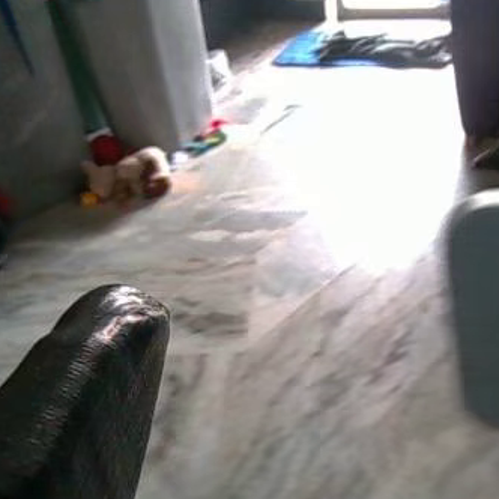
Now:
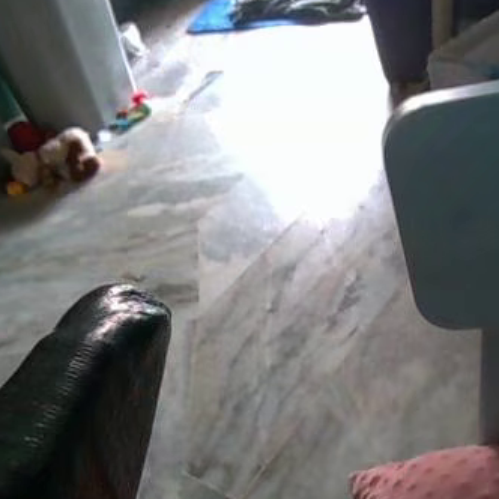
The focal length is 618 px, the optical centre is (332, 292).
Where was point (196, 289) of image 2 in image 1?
[246, 321]
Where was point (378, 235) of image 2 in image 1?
[434, 290]
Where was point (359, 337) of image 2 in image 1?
[402, 395]
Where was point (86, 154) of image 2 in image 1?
[159, 173]
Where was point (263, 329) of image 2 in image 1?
[306, 373]
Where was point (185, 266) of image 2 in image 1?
[239, 297]
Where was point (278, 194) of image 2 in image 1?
[340, 236]
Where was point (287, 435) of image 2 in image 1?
[315, 486]
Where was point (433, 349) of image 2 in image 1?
hidden
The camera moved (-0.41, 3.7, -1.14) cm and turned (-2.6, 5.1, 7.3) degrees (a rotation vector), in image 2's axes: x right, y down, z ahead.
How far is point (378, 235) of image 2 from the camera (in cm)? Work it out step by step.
Same point in image 1: (434, 290)
Lens distortion: small
Without the rotation = (434, 290) rotated by (2.6, -5.1, -7.3) degrees = (376, 253)
Parallax in y = 253 − 235 = 18 px
Pixels from centre = 253 − 292 = -39 px
Depth = (focal length × move down − pixels from centre × move ahead) ÷ parallax = (618 × 3.7 − (-39) × (-1.14)) ÷ 18 = (2286.6 − 44.46) ÷ 18 = 2242.14 ÷ 18 = 124.6 cm
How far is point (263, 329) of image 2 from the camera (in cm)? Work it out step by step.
Same point in image 1: (306, 373)
Lens distortion: small
Without the rotation = (306, 373) rotated by (2.6, -5.1, -7.3) degrees = (260, 351)
Parallax in y = 351 − 329 = 22 px
Pixels from centre = 351 − 292 = 59 px
Depth = (focal length × move down − pixels from centre × move ahead) ÷ parallax = (618 × 3.7 − 59 × (-1.14)) ÷ 22 = (2286.6 − (-67.26)) ÷ 22 = 2353.86 ÷ 22 = 107.0 cm
